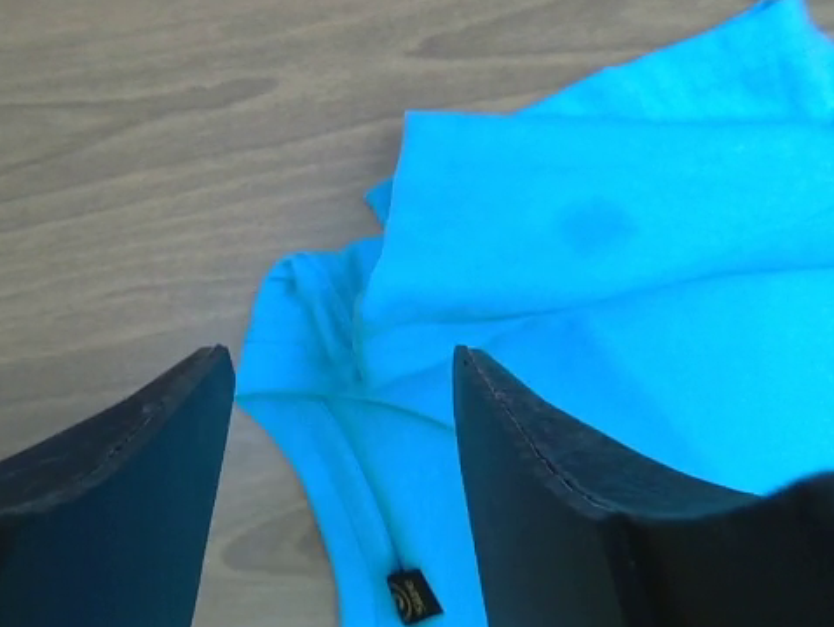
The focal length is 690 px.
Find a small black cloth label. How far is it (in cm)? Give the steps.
Location: (416, 599)
Opposite edges: (404, 572), (423, 619)
Size in the image = sqrt((423 - 404)^2 + (619 - 572)^2) = 51 px
True size: about 1.6 cm
Depth = focal length * true size / size in the image = 690 * 1.6 / 51 = 21.6 cm
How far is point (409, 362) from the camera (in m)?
0.222
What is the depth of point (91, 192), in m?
0.250
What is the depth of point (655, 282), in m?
0.227
